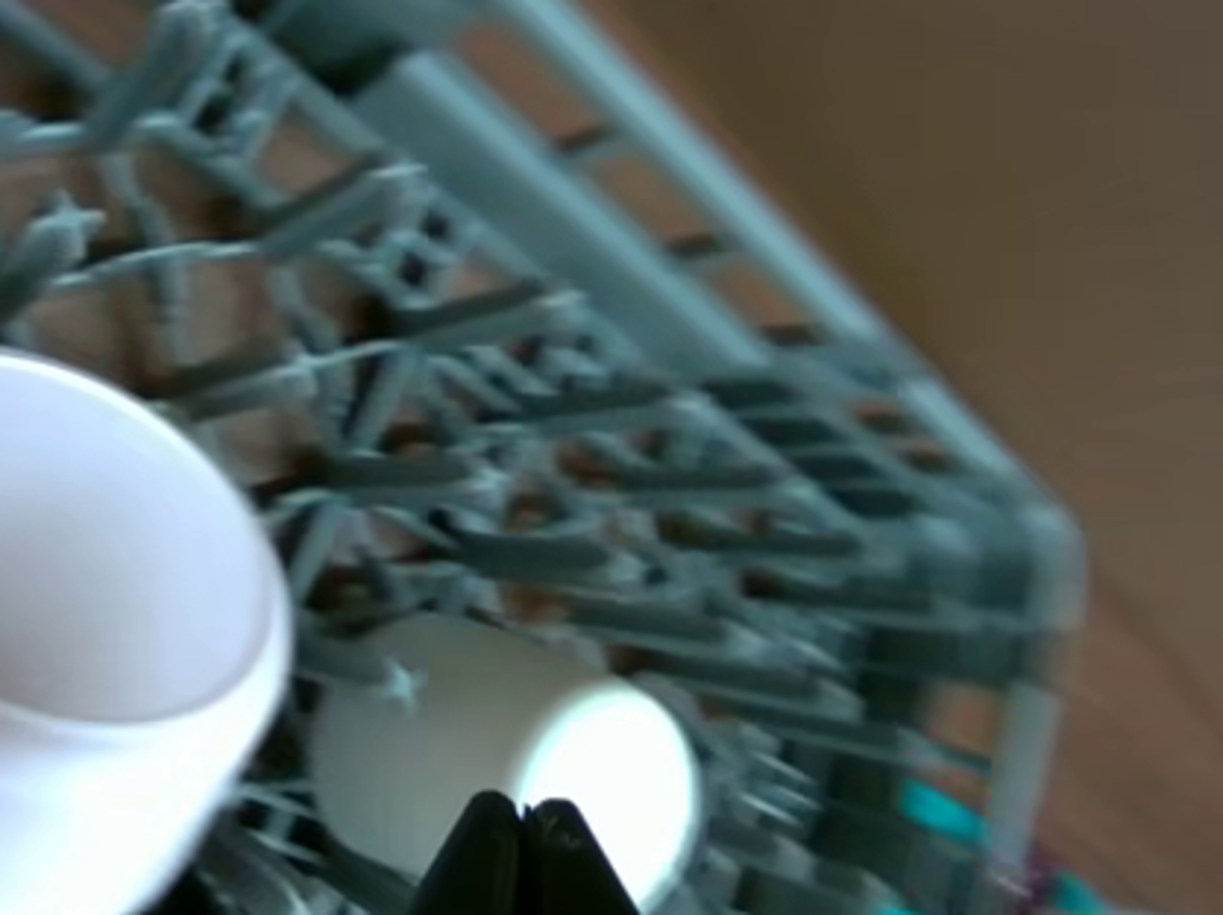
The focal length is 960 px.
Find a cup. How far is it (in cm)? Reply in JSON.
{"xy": [526, 722], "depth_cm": 21.6}
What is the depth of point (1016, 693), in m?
0.376
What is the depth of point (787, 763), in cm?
42.3
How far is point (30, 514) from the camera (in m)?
0.165
